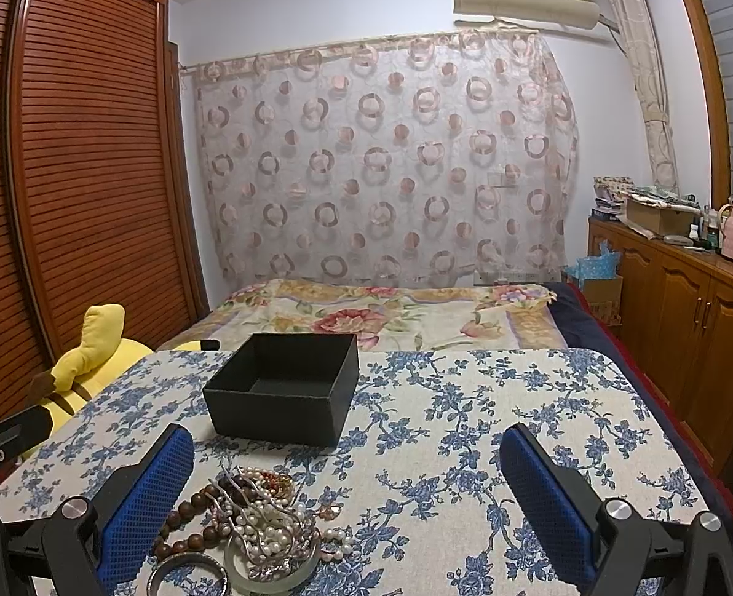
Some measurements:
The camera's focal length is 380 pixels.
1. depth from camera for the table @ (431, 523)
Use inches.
Approx. 9.3 inches.
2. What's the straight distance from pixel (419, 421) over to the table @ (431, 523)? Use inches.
Approx. 4.9 inches.
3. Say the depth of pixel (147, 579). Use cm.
Approx. 18.1 centimetres.
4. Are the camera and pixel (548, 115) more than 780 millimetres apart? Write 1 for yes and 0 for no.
1
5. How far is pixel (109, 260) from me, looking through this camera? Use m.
Approx. 0.974 metres.
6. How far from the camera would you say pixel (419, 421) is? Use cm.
Approx. 35.2 centimetres.
